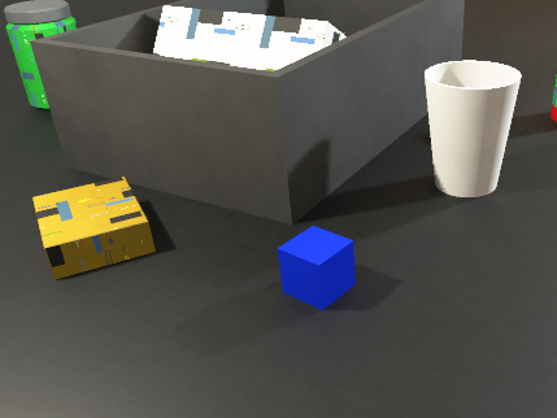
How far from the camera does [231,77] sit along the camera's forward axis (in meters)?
0.48

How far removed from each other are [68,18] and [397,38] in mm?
396

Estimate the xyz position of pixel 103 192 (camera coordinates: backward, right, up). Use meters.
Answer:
(-0.527, -0.136, 0.012)

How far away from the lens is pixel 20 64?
0.78 m

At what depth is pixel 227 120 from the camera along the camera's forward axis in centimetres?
49.8

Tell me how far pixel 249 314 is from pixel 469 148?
223 mm

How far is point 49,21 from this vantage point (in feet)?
2.47

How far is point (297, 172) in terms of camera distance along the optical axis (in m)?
0.50

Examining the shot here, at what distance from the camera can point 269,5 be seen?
2.743 ft

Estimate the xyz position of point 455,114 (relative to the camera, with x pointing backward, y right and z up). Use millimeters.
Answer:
(-483, 138, 74)

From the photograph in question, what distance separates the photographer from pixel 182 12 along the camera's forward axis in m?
0.66

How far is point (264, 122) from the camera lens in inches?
18.81

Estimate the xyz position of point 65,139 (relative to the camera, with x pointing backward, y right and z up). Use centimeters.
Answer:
(-62.9, -19.6, 6.4)

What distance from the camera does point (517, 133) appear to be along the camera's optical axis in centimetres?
63.2
